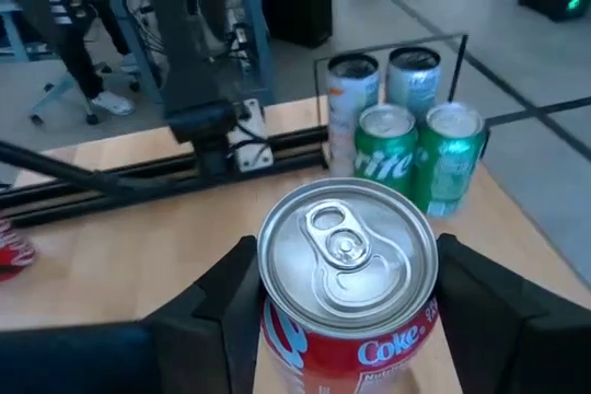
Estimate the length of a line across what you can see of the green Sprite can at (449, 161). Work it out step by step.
Actual size ≈ 6.6 cm
Opposite edges: (417, 150), (473, 170)
Size in the image = √((473 − 417)² + (170 − 150)²) = 59 px
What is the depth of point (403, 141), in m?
0.351
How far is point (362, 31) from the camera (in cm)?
297.3
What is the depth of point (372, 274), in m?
0.102
